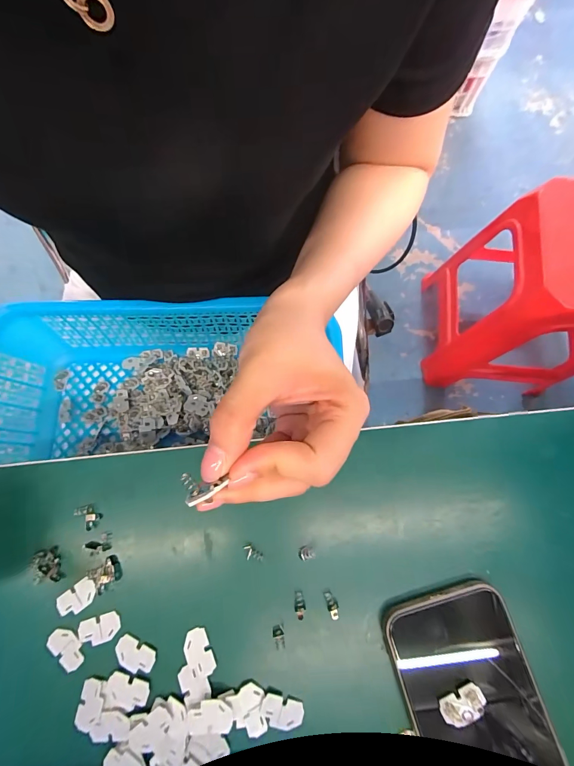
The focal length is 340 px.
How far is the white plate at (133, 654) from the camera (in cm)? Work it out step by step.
Opposite edges: (116, 645), (153, 667)
True size ≈ 2.7 cm
Size in pixels = sqrt((153 - 116)^2 + (667 - 645)^2) = 43 px
Distance = focal length * true size / size in pixels = 340 * 2.7 / 43 = 21.3 cm
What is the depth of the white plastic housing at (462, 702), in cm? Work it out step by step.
Opposite edges: (443, 719), (484, 694)
True size ≈ 2.8 cm
Size in pixels = sqrt((484 - 443)^2 + (719 - 694)^2) = 48 px
Distance = focal length * true size / size in pixels = 340 * 2.8 / 48 = 19.8 cm
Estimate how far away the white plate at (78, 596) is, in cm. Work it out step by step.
Opposite edges: (58, 612), (95, 584)
True size ≈ 3.0 cm
Size in pixels = sqrt((95 - 58)^2 + (612 - 584)^2) = 46 px
Distance = focal length * true size / size in pixels = 340 * 3.0 / 46 = 22.2 cm
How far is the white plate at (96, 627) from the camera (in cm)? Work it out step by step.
Opposite edges: (78, 636), (121, 623)
True size ≈ 2.9 cm
Size in pixels = sqrt((121 - 78)^2 + (636 - 623)^2) = 45 px
Distance = focal length * true size / size in pixels = 340 * 2.9 / 45 = 21.9 cm
